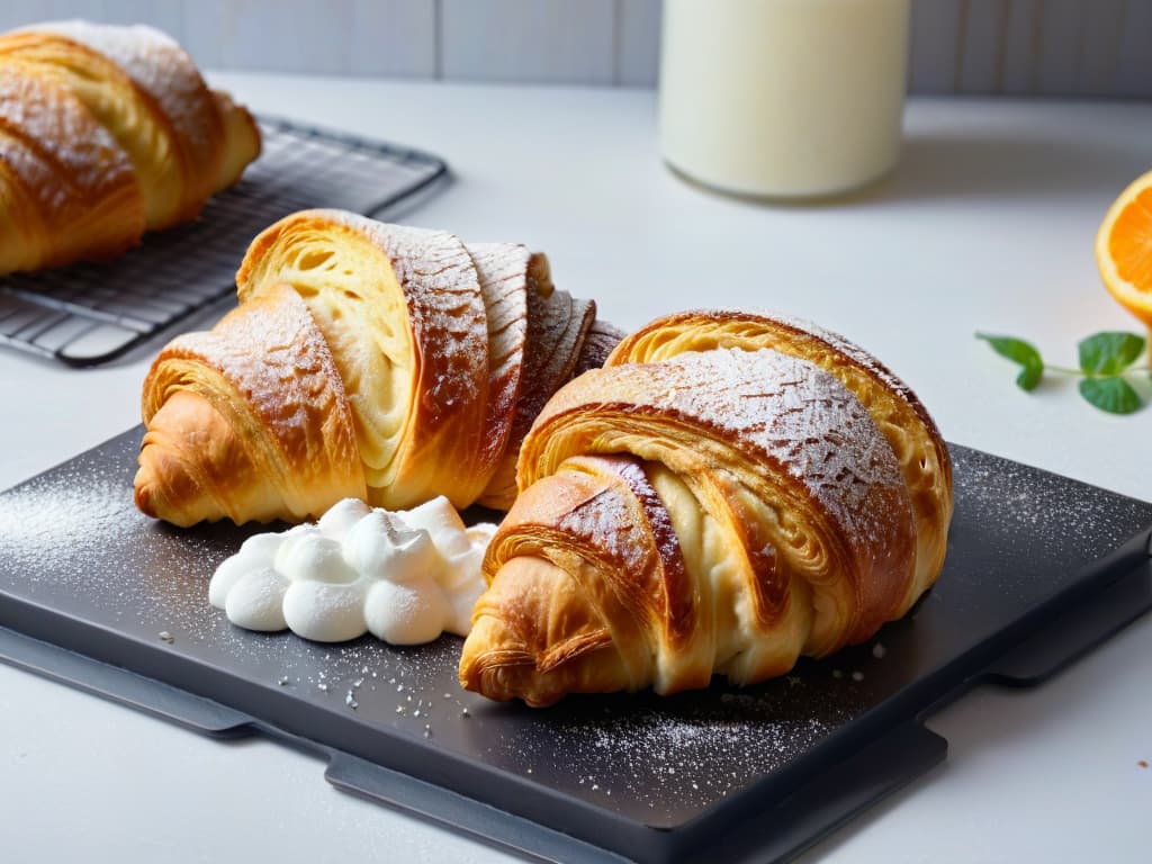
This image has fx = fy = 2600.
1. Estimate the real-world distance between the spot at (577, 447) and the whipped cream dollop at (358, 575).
6.0 cm.
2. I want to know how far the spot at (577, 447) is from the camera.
61.0 cm.
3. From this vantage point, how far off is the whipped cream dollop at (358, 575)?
61.5 cm.
